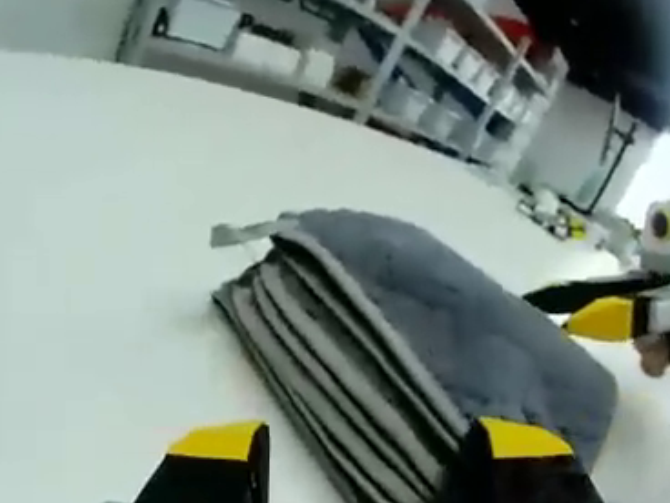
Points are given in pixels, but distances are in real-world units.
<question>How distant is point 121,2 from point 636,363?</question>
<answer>2632mm</answer>
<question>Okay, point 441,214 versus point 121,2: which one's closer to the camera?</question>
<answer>point 441,214</answer>
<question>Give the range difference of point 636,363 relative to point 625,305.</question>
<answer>223mm</answer>
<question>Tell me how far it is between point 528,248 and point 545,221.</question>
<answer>450mm</answer>
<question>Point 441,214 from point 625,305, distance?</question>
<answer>409mm</answer>
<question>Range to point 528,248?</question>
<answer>713mm</answer>
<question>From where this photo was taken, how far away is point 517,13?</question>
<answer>3793mm</answer>
